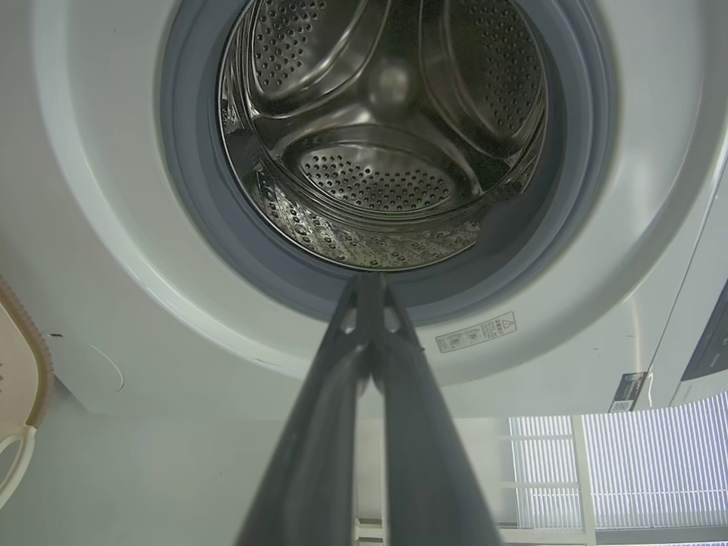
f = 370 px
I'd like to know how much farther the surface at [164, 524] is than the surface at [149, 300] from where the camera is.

0.296 metres

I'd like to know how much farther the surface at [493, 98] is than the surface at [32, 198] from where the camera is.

0.266 metres

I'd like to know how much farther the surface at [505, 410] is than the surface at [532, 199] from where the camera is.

0.101 metres

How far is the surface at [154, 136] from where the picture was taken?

0.303 metres

